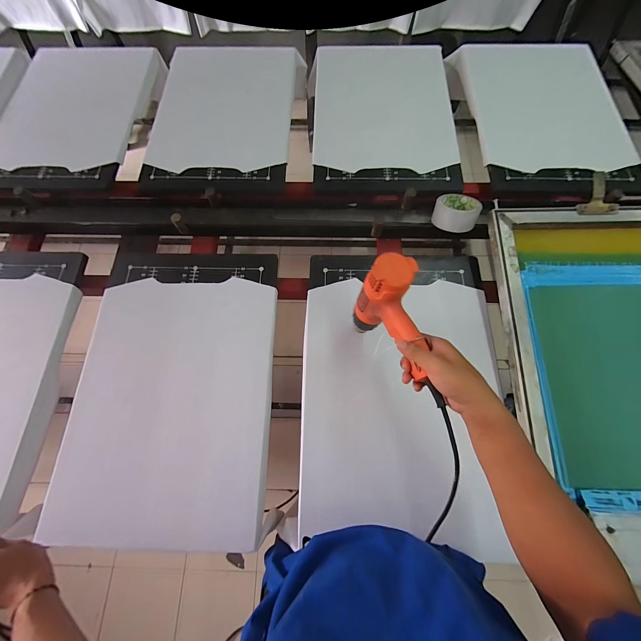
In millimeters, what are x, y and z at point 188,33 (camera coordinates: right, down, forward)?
(-618, -1340, 1304)

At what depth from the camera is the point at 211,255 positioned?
0.70 metres

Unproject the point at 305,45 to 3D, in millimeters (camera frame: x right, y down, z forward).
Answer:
(-72, -1340, 1362)

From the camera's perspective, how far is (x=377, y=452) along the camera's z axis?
1.769ft

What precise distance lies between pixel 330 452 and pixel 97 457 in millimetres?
473

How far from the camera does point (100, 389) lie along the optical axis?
58.8 centimetres

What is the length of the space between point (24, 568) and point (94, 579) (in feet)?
4.12

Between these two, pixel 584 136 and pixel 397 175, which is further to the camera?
pixel 584 136

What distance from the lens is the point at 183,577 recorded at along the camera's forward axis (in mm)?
1263

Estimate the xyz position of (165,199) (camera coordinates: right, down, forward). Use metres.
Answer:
(-0.434, -0.338, 0.782)

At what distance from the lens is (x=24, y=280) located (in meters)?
0.67

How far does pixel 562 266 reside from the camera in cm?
60.2

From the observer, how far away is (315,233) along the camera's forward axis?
0.67 m

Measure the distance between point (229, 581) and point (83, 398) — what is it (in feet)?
4.18

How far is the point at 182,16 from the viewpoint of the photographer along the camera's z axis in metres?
1.26

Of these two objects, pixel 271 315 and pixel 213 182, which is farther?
pixel 213 182

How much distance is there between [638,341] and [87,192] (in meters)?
1.44

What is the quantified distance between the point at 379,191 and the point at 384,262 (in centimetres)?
45.2

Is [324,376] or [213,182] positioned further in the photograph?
[213,182]

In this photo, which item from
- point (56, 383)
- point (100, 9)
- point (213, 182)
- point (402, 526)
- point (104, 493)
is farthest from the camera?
point (100, 9)

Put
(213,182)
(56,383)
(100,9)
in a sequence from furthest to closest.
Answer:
(100,9)
(213,182)
(56,383)

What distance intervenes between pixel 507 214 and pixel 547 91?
27.63 inches

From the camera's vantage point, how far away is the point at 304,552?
383 mm
